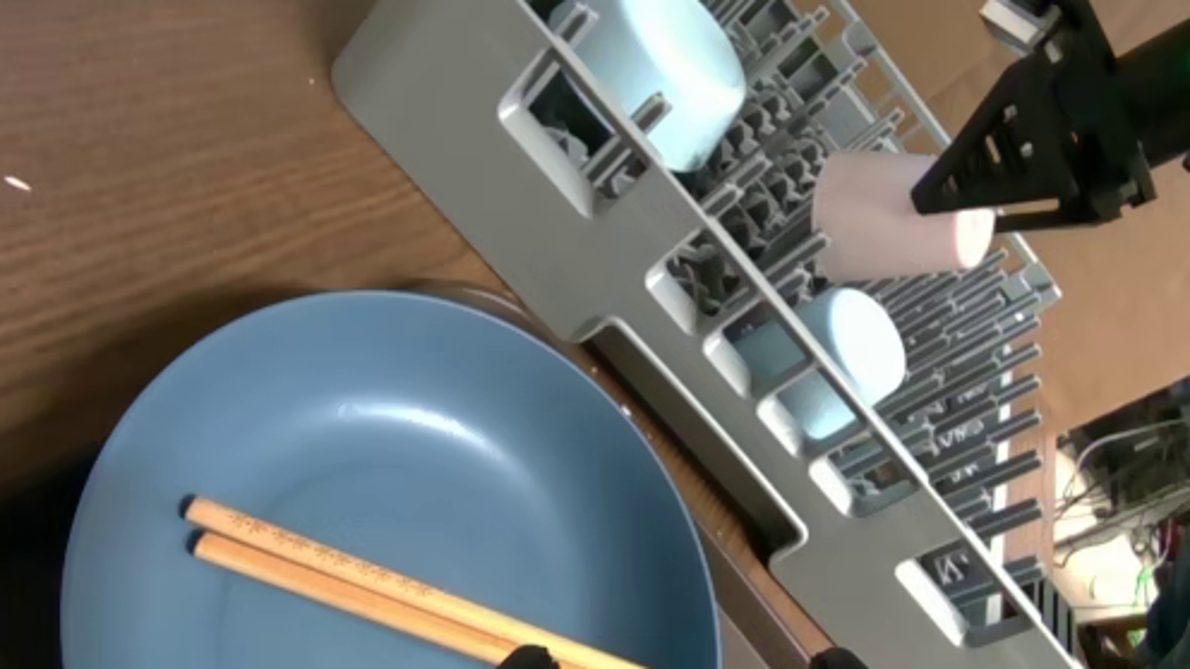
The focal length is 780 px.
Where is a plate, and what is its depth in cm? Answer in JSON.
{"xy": [373, 416], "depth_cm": 27.7}
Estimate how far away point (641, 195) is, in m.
0.332
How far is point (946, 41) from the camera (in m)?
0.781
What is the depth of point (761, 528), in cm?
40.8
